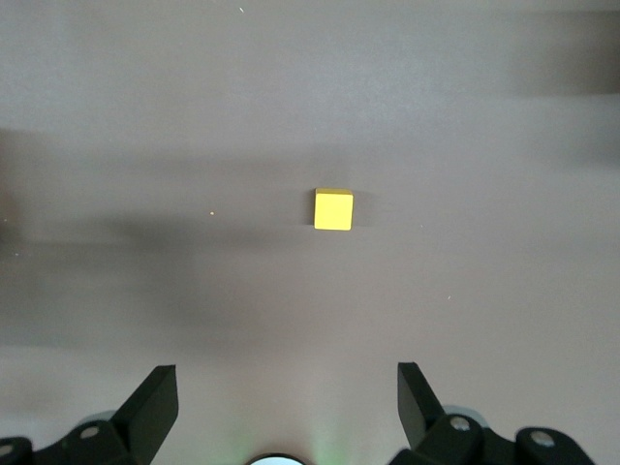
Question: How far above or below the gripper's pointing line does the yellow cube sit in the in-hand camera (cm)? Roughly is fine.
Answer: 6 centimeters up

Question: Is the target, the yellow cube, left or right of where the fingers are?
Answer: Right

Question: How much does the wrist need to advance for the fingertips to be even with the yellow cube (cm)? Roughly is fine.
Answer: 35 centimeters

